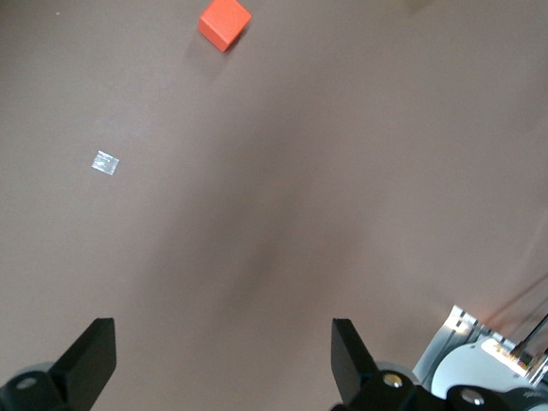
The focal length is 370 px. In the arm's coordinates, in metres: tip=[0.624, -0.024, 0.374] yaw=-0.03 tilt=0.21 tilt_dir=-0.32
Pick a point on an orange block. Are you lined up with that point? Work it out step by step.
Orange block: at (224, 18)
Where the gripper would land: (187, 194)
Offset right in the image: about 0.054 m
Offset up in the image: about 0.230 m
Image right, in the arm's axes = (cos(yaw), sin(yaw)) = (cos(-0.03), sin(-0.03)) = (1.000, -0.030)
Image up, in the arm's axes = (-sin(yaw), cos(yaw)) = (0.030, 1.000)
Move = offset right * image right + offset up * image up = 0.054 * (1.000, -0.030) + 0.230 * (0.030, 1.000) = (0.061, 0.228) m
Goal = tip + move = (0.624, -0.024) + (0.061, 0.228) = (0.685, 0.204) m
Distance to move = sqrt(0.061^2 + 0.228^2) = 0.236 m
Lined up (within 0.02 m)? 0.236 >= 0.02, so no
